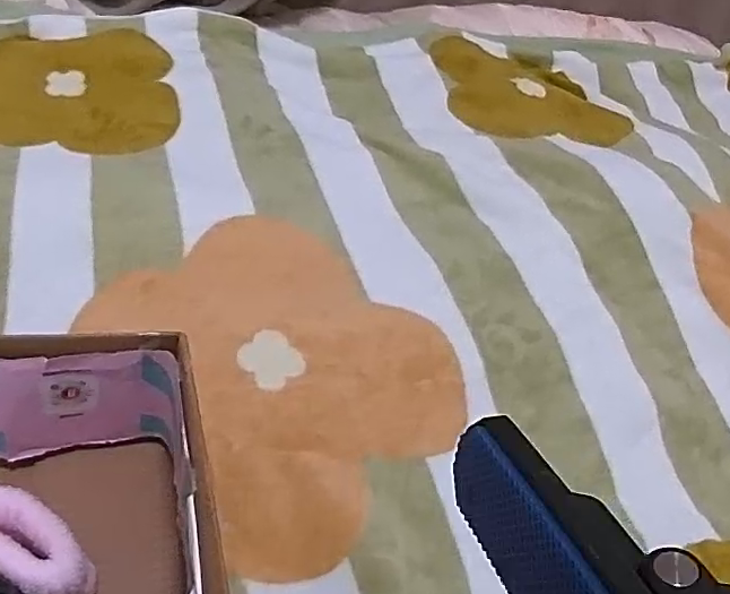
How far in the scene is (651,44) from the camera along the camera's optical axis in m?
1.065

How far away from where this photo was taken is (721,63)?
3.385ft

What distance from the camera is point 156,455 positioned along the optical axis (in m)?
0.391

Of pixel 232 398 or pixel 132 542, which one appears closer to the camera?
pixel 132 542

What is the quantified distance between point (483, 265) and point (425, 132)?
0.218m

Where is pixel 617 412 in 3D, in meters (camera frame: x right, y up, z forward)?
(0.198, -0.089, 0.506)

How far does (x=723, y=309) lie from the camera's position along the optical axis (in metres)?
0.587

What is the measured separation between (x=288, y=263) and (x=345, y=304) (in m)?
0.059

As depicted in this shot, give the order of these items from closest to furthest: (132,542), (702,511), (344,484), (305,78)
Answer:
(132,542) → (344,484) → (702,511) → (305,78)

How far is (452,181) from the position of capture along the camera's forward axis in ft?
2.181

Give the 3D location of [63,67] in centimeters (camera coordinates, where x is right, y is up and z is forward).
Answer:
(-32.9, 25.7, 69.0)

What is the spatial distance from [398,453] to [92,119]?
44.5cm

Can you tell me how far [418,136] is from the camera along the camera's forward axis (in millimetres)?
731

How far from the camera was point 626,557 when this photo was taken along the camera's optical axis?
0.278 ft

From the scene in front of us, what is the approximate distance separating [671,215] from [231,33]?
0.559 meters

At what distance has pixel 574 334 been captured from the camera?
543 millimetres

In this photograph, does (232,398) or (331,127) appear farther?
(331,127)

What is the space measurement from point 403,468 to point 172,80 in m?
0.500

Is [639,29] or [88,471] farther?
[639,29]

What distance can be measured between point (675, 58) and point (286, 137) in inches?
28.34

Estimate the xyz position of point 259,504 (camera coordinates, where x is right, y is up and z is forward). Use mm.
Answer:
(-57, -122, 394)

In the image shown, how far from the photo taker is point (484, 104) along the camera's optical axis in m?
0.786

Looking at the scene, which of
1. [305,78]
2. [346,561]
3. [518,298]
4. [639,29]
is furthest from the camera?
[639,29]
